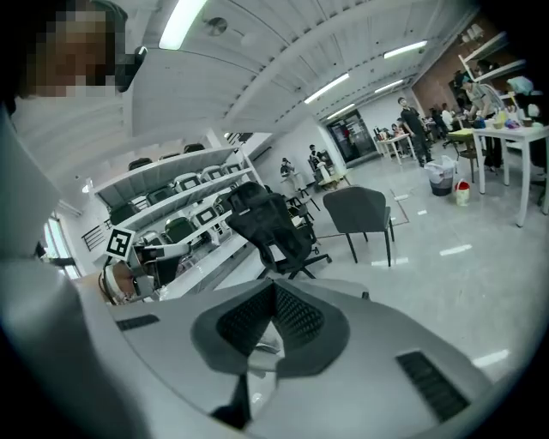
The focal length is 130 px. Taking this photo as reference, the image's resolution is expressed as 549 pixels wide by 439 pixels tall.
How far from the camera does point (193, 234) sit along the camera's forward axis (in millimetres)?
1187

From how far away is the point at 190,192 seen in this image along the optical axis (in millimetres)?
1240

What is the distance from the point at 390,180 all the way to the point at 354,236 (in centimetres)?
200.7

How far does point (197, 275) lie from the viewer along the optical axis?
3.762ft

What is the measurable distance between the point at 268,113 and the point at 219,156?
2394 millimetres

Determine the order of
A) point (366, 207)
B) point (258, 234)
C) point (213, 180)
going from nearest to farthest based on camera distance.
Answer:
point (366, 207) → point (258, 234) → point (213, 180)

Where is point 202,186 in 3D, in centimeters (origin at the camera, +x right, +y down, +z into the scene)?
(-82.4, -34.6, 135.6)

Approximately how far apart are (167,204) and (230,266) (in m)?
1.38

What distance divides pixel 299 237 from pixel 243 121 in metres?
3.26

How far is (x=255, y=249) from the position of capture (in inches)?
94.88

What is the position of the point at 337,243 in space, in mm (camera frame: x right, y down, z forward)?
(824, 359, 1580)

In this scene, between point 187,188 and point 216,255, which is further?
point 216,255

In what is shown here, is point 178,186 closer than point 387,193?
Yes

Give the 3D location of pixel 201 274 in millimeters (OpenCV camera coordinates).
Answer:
(-735, 583, 1130)

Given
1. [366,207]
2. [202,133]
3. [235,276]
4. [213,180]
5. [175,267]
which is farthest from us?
[202,133]

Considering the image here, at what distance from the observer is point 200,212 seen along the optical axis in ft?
4.55

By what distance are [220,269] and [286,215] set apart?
5.592 feet

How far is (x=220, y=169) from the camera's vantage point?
169.7 centimetres

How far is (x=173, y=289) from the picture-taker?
1.06 meters

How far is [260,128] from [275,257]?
371.6 centimetres

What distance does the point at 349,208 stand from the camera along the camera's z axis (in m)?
0.81

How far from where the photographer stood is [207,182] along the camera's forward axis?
139.8 cm
